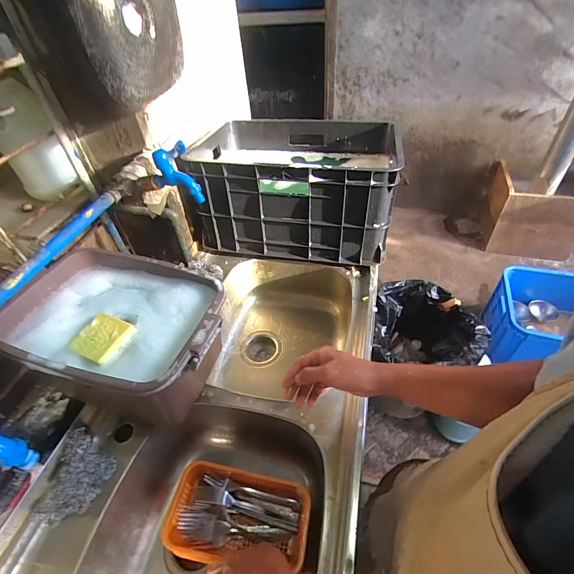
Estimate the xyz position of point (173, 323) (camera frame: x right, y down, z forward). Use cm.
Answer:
(-19.1, 6.1, 56.4)

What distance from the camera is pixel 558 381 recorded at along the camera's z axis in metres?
0.244

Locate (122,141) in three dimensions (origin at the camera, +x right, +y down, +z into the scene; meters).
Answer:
(-0.347, -0.308, 0.708)

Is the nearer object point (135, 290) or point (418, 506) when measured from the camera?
point (418, 506)

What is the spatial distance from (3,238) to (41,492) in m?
0.444

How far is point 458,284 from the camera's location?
1722 millimetres

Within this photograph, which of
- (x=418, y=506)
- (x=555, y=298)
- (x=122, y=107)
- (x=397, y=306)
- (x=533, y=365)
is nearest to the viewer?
(x=418, y=506)

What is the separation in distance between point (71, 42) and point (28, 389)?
2.051 feet

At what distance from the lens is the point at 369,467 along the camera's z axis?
3.626 ft

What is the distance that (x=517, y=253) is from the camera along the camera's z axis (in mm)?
1804

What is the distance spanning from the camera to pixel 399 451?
3.756 feet

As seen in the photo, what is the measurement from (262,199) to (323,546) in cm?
67.0

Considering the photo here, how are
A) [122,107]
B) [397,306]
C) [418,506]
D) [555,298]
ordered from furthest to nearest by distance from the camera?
[555,298] > [397,306] > [122,107] > [418,506]

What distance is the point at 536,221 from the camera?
1.650 metres

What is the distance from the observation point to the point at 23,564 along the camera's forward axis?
476 millimetres

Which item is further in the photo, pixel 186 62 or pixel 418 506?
pixel 186 62

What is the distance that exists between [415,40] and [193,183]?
5.452 feet

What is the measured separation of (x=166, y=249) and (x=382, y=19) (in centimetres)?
167.0

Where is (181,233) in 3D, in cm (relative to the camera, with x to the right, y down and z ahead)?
(-26.5, -13.4, 84.2)

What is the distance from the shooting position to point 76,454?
1.808 ft

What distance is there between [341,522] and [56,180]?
2.947 ft

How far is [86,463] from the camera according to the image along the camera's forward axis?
1.792ft

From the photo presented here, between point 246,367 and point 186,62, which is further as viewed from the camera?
point 186,62
